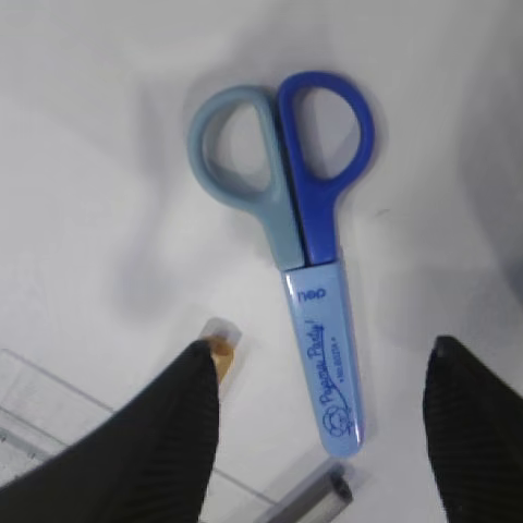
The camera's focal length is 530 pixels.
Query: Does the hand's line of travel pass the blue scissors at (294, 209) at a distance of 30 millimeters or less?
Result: Yes
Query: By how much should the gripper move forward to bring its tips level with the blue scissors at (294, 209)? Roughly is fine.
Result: Approximately 5 centimeters
